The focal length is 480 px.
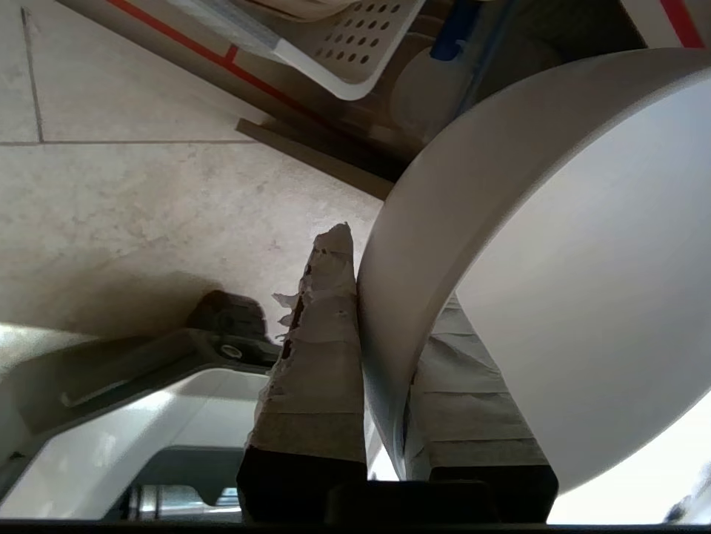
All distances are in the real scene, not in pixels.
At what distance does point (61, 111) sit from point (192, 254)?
22.7 centimetres

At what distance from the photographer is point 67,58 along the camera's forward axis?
0.474m

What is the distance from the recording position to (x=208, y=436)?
0.459 metres

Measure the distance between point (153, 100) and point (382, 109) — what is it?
0.262m

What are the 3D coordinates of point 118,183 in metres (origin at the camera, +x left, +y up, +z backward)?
(0.278, 0.098, -0.550)

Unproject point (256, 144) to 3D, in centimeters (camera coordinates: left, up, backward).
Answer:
(13.1, 16.2, -63.3)

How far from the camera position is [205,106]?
575mm

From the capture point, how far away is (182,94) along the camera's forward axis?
555 mm

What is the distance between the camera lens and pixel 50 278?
1.785 ft

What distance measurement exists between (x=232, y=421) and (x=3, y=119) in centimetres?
38.0

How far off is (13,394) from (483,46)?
1.820ft

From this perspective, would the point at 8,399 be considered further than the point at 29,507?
Yes

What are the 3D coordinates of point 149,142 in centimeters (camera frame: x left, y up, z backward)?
(24.1, 14.6, -55.4)

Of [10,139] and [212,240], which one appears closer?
[10,139]

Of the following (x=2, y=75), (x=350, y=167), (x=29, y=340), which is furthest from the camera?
(x=29, y=340)

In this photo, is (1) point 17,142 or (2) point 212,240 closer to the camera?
(1) point 17,142

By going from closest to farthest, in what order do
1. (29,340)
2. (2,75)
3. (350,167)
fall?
(350,167) < (2,75) < (29,340)

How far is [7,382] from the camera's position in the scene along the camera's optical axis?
50.2 cm

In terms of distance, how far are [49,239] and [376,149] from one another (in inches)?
15.07

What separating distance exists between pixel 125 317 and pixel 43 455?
0.806 feet

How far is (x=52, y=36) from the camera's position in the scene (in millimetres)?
459

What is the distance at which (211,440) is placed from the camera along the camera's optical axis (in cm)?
46.3

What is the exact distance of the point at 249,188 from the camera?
0.651 meters
